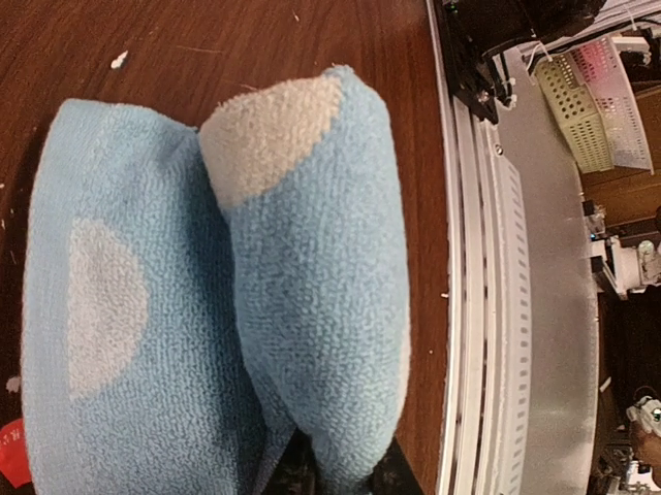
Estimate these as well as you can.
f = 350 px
How far does the camera sit from the spot at (515, 164)? [inches] Just the number.
=> 12
depth check: the spot at (480, 71) vs the spot at (129, 307), which is farther
=> spot at (480, 71)
distance the spot at (129, 307) and the spot at (515, 164)
[inches] Just the number.
=> 13
Between the spot at (117, 203) and the spot at (593, 290), which is at greater depth?
=> spot at (593, 290)
please estimate depth for the spot at (154, 168)
[inches] Just the number.
=> 3
